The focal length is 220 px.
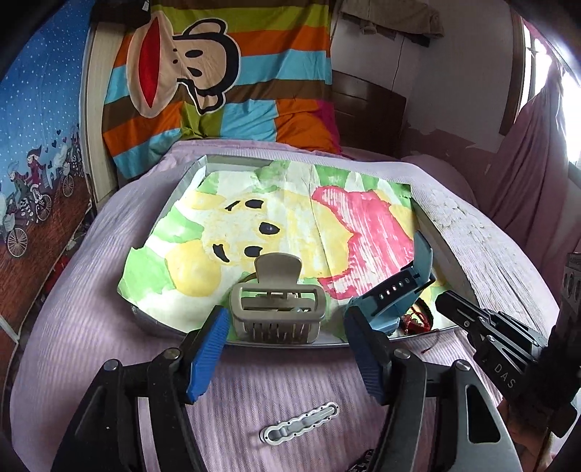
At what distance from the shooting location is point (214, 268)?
0.193 m

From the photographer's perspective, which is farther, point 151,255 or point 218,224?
point 218,224

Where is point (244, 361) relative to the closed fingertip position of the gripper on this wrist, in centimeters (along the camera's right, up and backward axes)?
(-3.0, -4.1, -1.2)

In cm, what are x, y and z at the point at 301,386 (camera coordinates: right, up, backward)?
(1.0, -9.2, -13.6)

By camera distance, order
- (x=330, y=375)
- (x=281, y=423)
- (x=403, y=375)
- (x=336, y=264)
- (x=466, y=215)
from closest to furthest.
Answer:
(x=403, y=375), (x=281, y=423), (x=330, y=375), (x=336, y=264), (x=466, y=215)

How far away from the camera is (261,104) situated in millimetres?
979

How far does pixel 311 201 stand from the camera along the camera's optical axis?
0.300 m

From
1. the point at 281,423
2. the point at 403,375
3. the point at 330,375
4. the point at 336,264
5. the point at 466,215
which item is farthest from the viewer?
the point at 466,215

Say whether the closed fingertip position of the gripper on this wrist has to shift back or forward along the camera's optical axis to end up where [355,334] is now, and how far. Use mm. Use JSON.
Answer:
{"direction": "back", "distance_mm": 35}

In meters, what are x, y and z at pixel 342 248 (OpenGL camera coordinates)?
(0.064, 0.006, -0.253)

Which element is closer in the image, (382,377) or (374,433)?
(382,377)

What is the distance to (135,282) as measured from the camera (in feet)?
0.412

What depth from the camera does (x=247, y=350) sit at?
0.149 meters

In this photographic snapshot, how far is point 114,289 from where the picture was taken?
0.141 meters

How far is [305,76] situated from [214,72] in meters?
0.521

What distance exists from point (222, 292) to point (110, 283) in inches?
3.94

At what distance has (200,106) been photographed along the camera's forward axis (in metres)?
0.910

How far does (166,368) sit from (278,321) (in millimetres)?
76

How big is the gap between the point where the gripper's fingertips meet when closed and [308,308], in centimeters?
1.7

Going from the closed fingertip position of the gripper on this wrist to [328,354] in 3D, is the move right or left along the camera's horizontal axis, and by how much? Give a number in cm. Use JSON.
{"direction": "right", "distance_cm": 3.2}

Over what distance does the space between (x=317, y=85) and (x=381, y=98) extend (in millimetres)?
541

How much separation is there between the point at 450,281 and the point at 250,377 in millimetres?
277

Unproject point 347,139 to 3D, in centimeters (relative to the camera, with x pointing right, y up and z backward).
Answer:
(42.4, 80.0, -138.8)

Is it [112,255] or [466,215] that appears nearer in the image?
[112,255]

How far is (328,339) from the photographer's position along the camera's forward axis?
170 mm

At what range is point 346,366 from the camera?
15.3cm

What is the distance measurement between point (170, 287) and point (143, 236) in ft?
0.246
